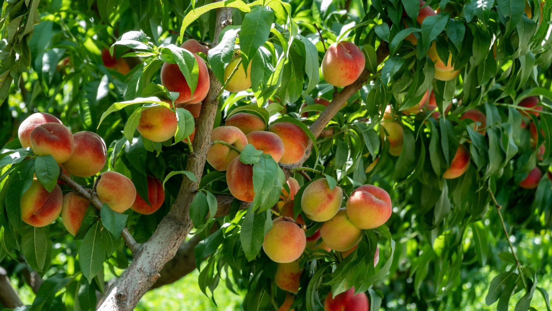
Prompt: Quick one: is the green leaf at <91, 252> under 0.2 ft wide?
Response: yep

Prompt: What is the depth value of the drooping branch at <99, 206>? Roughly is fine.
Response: 4 ft

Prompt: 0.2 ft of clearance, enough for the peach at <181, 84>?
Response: nope

